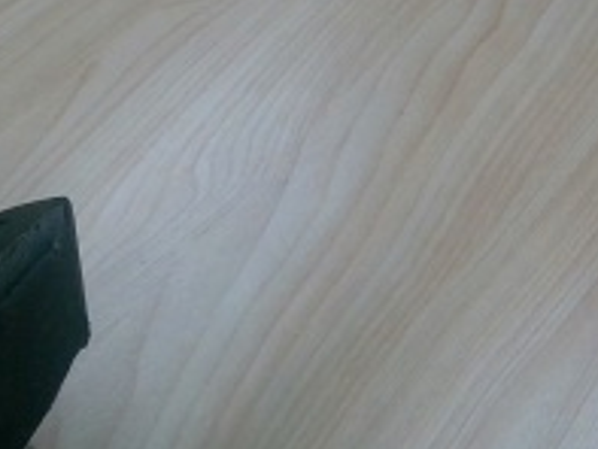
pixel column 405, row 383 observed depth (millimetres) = 235
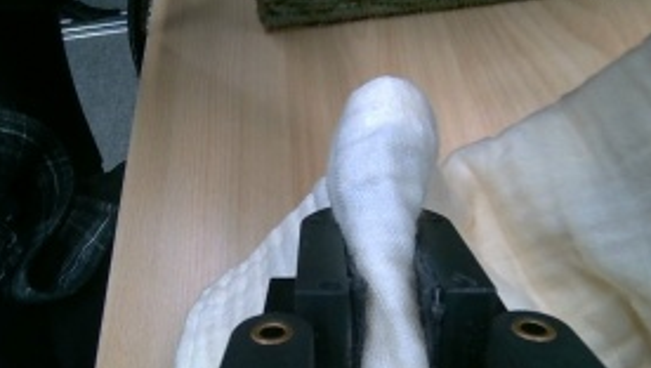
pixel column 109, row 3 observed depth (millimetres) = 1398
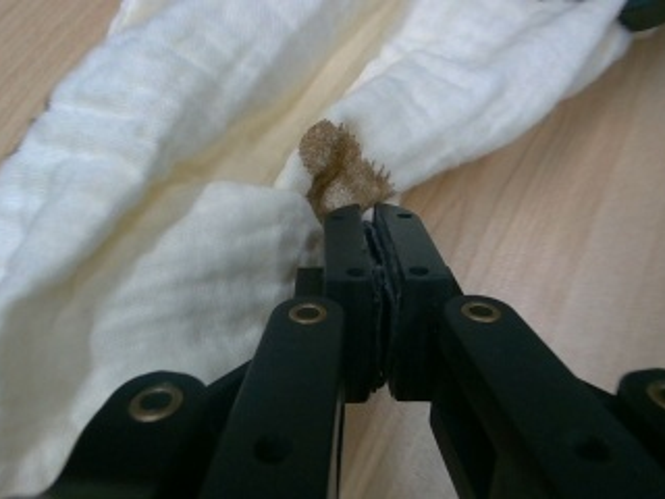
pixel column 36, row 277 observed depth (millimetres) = 98
